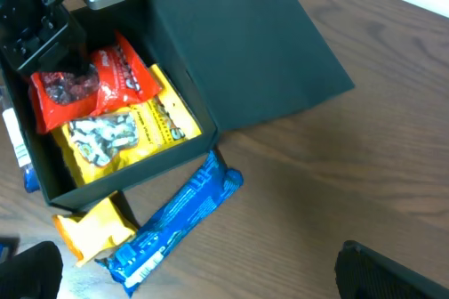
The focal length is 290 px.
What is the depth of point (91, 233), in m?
0.304
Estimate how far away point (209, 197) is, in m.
0.313
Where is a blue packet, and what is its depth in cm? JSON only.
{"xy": [216, 181], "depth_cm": 31.8}
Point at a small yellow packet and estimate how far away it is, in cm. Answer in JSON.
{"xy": [95, 232], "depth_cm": 30.4}
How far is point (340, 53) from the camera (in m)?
0.431
